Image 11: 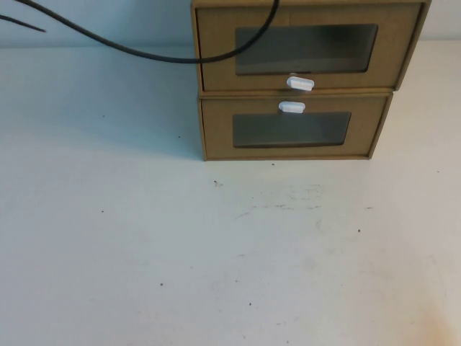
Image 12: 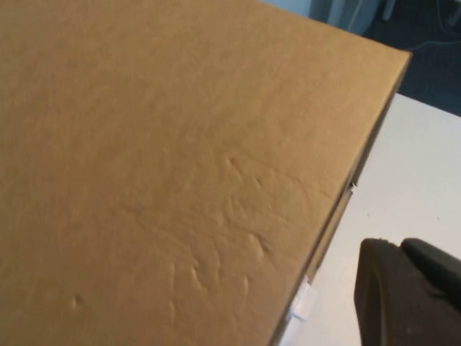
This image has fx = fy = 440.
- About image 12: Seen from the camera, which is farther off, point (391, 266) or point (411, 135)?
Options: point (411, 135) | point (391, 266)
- point (411, 135)
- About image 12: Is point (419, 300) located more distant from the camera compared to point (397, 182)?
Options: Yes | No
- No
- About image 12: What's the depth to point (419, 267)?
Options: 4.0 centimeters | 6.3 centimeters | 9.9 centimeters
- 9.9 centimeters
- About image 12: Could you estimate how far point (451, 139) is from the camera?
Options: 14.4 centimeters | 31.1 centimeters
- 31.1 centimeters
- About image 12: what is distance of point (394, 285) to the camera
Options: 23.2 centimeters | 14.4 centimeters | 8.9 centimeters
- 8.9 centimeters
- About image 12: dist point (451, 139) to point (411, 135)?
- 2.9 centimeters.
